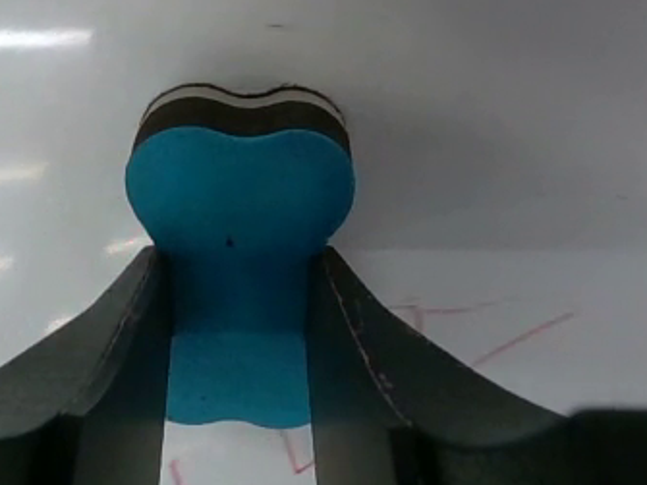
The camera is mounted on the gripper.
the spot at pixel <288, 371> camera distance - 16 cm.
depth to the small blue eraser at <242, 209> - 13 cm.
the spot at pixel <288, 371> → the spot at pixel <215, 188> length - 5 cm.
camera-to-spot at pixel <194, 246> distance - 14 cm.
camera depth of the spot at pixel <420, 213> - 16 cm.
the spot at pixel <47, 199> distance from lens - 15 cm.
